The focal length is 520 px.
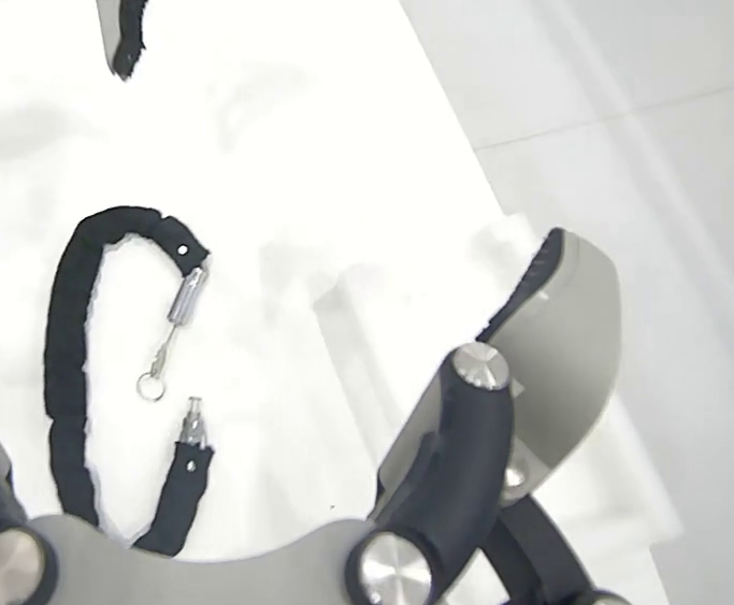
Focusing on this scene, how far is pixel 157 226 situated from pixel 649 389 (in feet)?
3.531

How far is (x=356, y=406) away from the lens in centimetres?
45.8

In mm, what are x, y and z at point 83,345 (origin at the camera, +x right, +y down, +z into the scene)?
(-244, 43, 411)

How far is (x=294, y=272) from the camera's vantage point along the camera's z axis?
1.540 feet

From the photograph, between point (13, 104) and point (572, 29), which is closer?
point (13, 104)

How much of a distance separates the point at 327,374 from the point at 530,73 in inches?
44.01

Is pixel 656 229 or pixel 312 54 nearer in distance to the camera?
pixel 312 54

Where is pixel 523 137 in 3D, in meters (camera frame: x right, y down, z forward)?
(0.352, -0.376, 1.254)

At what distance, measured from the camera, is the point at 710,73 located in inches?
55.12

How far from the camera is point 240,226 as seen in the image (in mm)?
467

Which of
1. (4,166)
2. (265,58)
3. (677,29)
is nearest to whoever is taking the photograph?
(4,166)

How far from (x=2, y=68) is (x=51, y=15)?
84mm

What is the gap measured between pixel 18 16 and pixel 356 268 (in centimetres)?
47.0

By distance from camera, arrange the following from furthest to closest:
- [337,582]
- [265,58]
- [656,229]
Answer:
[656,229]
[265,58]
[337,582]

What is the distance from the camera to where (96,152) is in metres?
0.451

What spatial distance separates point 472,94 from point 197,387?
3.501 ft

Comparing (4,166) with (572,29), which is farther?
(572,29)

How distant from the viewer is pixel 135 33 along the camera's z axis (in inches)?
7.69

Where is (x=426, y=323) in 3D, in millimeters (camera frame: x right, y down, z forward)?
(45, 18, 470)

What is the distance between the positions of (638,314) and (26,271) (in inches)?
46.25

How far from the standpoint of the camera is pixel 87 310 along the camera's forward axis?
41.6 centimetres

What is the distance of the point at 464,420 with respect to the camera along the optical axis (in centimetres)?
8.5

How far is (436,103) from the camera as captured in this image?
0.533 m
